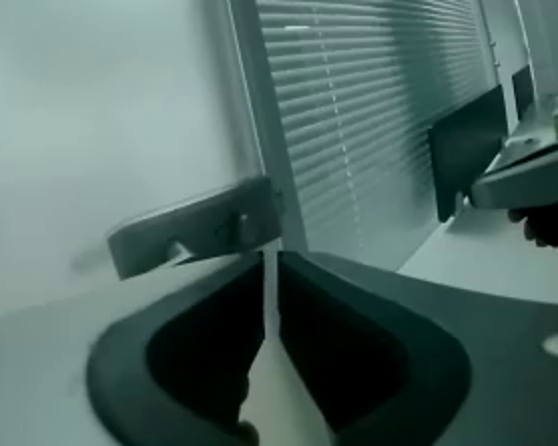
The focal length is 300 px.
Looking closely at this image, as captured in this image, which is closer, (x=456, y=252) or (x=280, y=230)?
(x=280, y=230)

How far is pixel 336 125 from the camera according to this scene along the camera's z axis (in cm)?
47.0

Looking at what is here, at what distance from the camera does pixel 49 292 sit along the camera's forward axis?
0.872 ft

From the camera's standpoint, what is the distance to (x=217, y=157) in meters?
0.35

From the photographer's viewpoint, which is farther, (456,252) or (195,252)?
(456,252)

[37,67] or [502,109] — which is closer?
[37,67]

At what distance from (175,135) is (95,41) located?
0.13 metres

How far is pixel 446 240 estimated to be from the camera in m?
0.64

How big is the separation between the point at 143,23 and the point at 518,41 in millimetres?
2181

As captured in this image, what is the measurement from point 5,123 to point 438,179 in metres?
0.72

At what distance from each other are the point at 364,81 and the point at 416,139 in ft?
0.72

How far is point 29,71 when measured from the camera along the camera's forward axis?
0.671 feet

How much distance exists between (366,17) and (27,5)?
1.829ft

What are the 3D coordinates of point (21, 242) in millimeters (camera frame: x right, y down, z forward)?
(-234, 36, 240)

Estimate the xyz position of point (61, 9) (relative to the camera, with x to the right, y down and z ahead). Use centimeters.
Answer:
(-21.7, -18.8, 20.1)

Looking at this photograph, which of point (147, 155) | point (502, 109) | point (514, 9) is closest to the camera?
point (147, 155)

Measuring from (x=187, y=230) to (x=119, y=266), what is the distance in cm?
6.8

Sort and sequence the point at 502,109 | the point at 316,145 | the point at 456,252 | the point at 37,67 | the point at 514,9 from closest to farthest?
the point at 37,67, the point at 316,145, the point at 456,252, the point at 502,109, the point at 514,9

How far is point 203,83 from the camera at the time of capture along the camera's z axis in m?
0.31

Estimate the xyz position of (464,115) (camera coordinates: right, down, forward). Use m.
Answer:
(0.495, -0.250, 0.693)

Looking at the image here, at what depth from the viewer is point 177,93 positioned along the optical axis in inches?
11.76

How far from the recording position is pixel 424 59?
638 millimetres

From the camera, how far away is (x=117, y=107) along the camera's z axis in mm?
265
